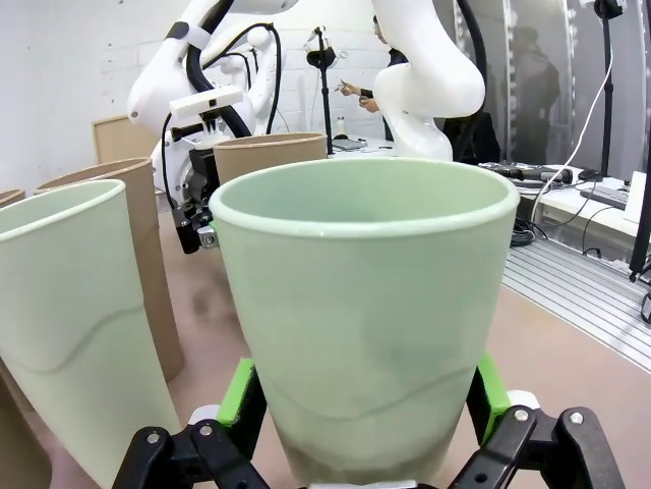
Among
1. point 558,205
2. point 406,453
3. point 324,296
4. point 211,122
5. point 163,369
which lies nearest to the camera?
point 324,296

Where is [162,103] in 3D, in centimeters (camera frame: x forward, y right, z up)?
(44.8, -23.1, 20.6)

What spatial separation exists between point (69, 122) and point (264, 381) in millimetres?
3381

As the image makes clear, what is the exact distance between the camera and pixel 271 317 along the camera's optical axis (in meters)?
0.078

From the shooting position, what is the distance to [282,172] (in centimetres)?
12.4

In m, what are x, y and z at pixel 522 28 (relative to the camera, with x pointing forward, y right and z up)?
(2.498, 1.708, 1.965)

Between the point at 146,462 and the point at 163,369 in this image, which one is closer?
the point at 146,462

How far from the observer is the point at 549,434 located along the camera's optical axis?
0.080m

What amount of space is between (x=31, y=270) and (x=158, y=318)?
155 mm

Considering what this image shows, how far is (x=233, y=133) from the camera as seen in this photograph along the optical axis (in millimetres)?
410

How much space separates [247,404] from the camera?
10.8cm

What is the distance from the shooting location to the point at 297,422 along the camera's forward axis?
0.309 ft

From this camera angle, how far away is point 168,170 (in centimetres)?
37.0

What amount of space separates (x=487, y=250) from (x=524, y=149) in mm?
3469

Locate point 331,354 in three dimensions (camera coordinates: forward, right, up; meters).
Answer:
(0.075, 0.001, -0.021)

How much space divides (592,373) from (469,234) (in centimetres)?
25.3

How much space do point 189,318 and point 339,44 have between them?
3471 mm

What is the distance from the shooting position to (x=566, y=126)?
2.491 metres

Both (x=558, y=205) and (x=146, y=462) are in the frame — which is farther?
(x=558, y=205)

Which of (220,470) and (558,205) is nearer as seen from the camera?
(220,470)

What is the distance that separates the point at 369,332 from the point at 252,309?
0.028 metres

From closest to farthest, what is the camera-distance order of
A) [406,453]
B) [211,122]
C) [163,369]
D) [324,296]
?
[324,296] < [406,453] < [163,369] < [211,122]

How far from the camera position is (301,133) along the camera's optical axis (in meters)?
0.297
